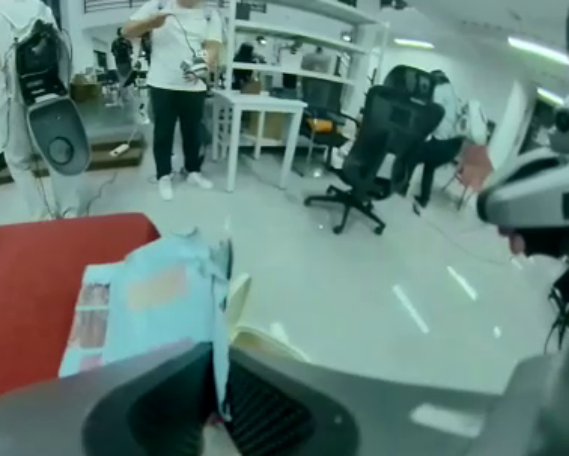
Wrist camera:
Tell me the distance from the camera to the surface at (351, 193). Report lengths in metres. 1.88 meters
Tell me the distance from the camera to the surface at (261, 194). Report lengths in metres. 1.95 meters
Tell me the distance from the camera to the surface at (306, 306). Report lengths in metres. 1.18 meters
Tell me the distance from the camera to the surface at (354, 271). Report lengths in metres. 1.48 meters
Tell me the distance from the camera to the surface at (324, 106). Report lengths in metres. 2.45 meters
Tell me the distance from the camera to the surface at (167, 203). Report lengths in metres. 1.55 meters
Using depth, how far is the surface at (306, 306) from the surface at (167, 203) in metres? 1.22 meters
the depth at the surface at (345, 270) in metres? 1.47 meters
